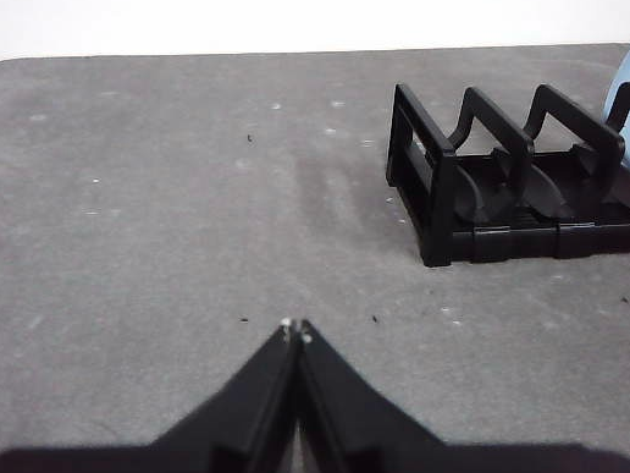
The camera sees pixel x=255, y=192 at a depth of 427 mm.
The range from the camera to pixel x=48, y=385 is 266 mm.
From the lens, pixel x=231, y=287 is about 331 mm away.
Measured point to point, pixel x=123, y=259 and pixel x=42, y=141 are 221 mm apart.
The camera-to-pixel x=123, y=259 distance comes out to 350 mm.
